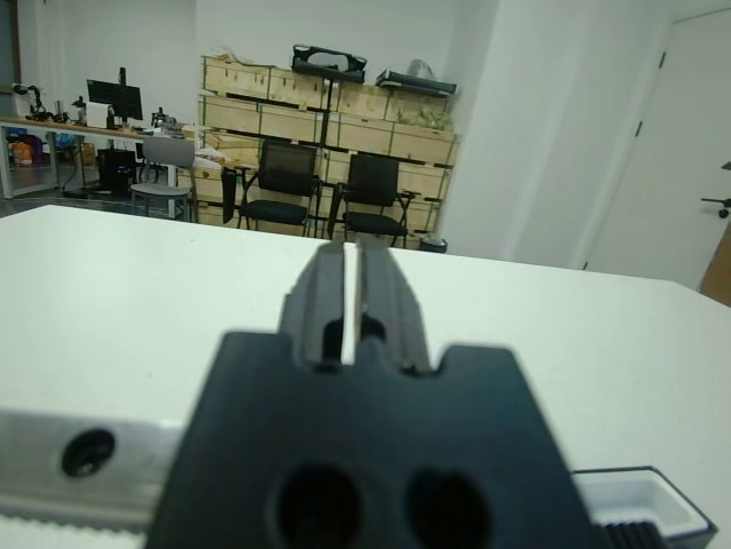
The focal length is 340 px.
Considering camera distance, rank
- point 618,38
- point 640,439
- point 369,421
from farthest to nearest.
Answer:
point 618,38
point 640,439
point 369,421

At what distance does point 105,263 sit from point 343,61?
2.811 meters

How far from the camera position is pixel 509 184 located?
262.6cm

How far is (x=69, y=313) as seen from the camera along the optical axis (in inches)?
12.37

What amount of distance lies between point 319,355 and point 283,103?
10.257ft

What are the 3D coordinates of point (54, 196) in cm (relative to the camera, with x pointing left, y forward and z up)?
(273.3, 313.1, 75.2)

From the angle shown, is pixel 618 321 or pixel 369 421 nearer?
pixel 369 421

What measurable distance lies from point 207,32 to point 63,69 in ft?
7.490

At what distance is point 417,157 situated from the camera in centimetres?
275.2

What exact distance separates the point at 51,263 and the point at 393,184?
247.1 centimetres

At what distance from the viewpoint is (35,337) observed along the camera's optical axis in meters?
0.274

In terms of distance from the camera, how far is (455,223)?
2768 mm

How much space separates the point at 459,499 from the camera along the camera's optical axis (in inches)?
1.80

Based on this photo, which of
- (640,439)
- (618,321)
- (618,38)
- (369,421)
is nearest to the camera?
(369,421)

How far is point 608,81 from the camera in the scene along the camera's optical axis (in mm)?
2262

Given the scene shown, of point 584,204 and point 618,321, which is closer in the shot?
point 618,321

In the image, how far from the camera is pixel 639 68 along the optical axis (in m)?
2.197

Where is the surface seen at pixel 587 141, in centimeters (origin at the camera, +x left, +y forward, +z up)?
(-172.2, 237.9, 95.9)

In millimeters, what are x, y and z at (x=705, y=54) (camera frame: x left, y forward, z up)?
(-2087, 1818, 1286)

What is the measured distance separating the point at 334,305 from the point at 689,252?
2661 millimetres

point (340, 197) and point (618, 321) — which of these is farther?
point (340, 197)

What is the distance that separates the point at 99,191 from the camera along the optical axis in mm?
3214

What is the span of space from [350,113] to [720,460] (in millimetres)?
2964
